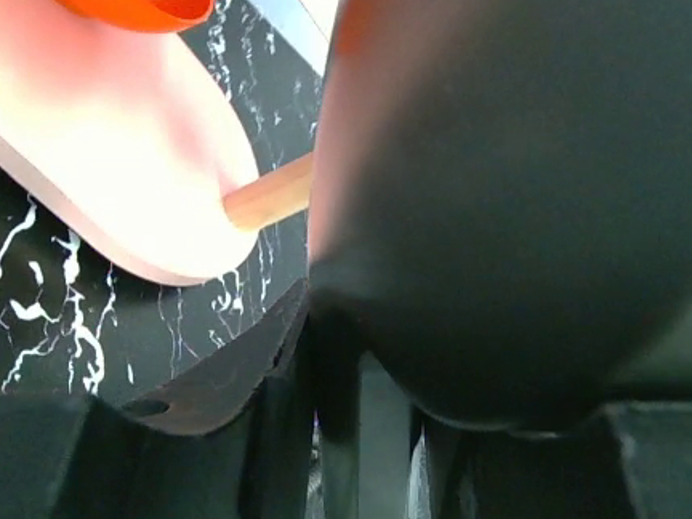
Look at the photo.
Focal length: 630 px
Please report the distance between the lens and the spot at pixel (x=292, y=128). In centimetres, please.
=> About 59.3 centimetres.
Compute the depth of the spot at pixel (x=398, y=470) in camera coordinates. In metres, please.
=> It's about 0.102 metres away.
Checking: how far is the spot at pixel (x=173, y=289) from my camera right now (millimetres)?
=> About 379 millimetres from the camera.
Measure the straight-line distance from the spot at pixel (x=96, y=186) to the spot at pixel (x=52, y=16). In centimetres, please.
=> Somewhere around 9.7 centimetres.
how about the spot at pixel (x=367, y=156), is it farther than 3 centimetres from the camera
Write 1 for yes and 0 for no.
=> 1
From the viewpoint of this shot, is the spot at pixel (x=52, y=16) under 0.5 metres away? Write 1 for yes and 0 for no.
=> 1
